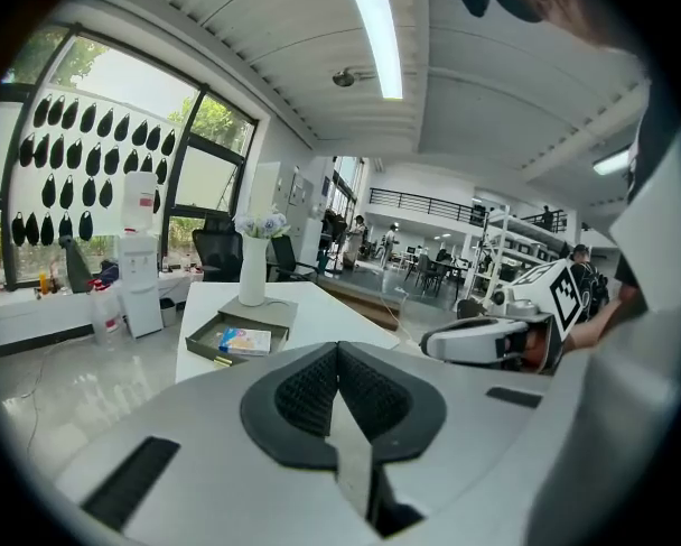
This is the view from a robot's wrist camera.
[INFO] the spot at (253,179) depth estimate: 194 centimeters
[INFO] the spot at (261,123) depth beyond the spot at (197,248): 62 centimeters
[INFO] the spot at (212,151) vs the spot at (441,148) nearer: the spot at (212,151)
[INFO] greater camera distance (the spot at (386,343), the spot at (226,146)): the spot at (226,146)
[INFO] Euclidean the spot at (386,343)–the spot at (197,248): 160 centimeters
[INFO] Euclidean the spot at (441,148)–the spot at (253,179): 293 centimeters
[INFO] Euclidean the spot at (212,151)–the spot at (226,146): 32 centimeters
